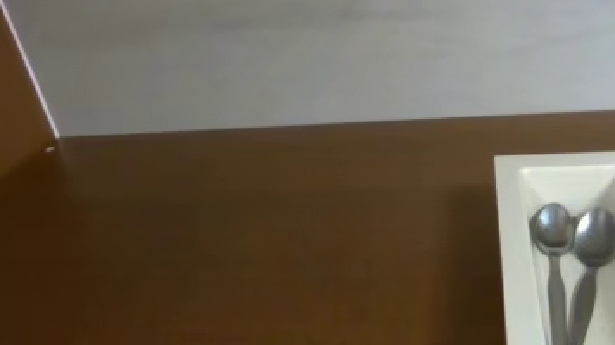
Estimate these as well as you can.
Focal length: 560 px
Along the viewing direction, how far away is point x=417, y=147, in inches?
21.9 inches

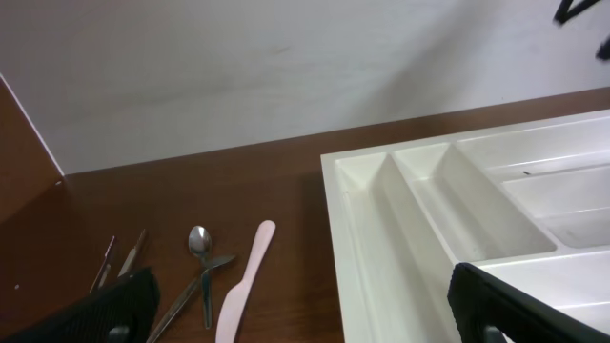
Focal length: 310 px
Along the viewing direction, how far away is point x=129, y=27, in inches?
21.0 inches

